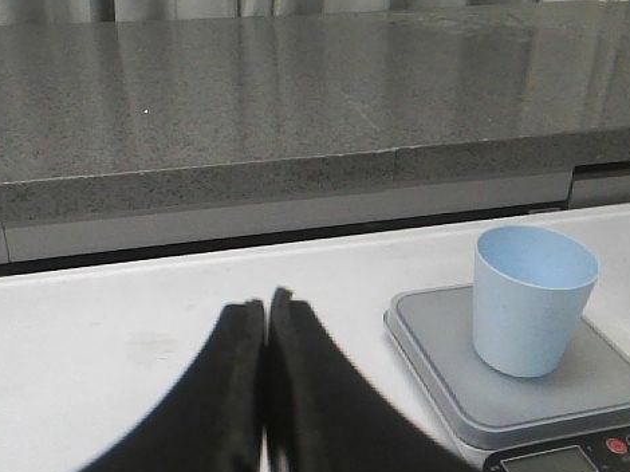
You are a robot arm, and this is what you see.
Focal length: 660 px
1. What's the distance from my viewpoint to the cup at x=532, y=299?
Around 0.405 m.
